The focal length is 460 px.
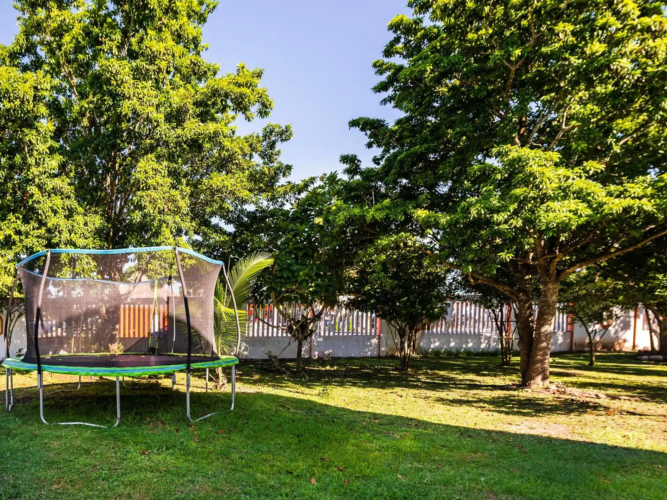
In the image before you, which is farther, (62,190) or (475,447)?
(62,190)

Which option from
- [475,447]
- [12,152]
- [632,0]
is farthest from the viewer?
[12,152]

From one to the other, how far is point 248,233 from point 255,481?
6.55m

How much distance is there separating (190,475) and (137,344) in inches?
159

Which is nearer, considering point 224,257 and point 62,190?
point 62,190

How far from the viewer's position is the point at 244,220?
33.3 feet

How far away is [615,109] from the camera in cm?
617

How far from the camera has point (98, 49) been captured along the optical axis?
877cm

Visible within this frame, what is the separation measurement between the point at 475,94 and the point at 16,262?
821 centimetres

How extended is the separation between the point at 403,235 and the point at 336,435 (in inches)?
132

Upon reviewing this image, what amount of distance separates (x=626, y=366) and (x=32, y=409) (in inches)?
536

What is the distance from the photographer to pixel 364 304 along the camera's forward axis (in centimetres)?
1064

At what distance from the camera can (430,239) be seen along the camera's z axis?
7854 millimetres

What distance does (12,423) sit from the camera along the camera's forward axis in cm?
519

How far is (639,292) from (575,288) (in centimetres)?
201

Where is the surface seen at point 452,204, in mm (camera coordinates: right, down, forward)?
(1976, -748, 7579)

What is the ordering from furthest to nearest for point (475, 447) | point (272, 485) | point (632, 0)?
1. point (632, 0)
2. point (475, 447)
3. point (272, 485)

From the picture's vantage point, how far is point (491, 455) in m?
4.53

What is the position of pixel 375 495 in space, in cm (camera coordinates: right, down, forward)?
(33, 189, 353)

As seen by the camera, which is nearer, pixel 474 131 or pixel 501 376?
pixel 474 131

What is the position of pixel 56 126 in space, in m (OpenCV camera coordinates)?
(-5.33, -2.39, 8.85)

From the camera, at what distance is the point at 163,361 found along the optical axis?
6.08 m

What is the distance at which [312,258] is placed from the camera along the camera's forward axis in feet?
29.4
